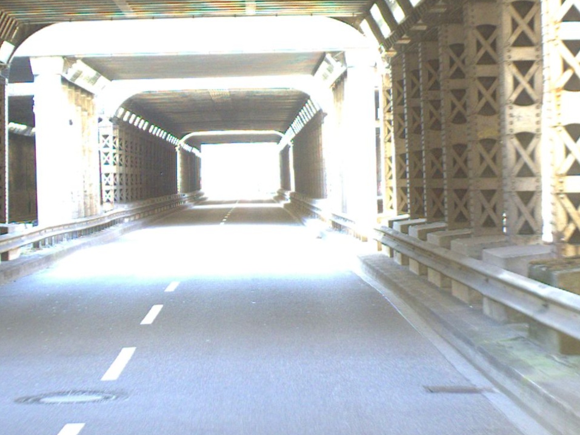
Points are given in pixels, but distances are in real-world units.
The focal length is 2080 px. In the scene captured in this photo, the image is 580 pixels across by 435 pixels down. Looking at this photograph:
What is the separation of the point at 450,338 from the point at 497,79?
5408 millimetres

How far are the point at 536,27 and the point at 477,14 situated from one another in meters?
6.34

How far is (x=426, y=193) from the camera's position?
37.6m

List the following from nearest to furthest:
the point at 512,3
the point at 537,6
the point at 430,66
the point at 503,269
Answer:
the point at 503,269, the point at 537,6, the point at 512,3, the point at 430,66

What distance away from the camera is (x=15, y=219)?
133 feet

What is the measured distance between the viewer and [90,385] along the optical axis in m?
15.8

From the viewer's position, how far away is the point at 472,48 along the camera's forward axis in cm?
2772

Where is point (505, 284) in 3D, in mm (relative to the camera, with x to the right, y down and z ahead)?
(2044, 631, 19697)

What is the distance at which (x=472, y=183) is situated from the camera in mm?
27639

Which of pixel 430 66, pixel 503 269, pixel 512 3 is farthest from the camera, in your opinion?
pixel 430 66

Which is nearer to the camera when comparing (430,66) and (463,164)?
(463,164)

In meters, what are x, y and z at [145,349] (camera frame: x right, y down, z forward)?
(-1.30, 1.18, 18.70)

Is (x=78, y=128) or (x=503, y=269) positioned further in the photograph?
(x=78, y=128)

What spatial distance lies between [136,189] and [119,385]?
60.0 metres

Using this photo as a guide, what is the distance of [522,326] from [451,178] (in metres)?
12.9

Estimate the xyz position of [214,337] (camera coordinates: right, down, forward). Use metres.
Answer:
(-0.72, 1.15, 19.96)

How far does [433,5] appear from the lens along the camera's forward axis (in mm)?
31663

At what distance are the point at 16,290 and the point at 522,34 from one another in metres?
11.1

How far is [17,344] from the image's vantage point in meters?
20.0

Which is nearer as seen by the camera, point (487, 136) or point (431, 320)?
point (431, 320)

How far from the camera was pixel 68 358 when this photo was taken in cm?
1829

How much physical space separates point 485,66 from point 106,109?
125 ft

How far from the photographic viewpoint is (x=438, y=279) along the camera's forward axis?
26271 mm
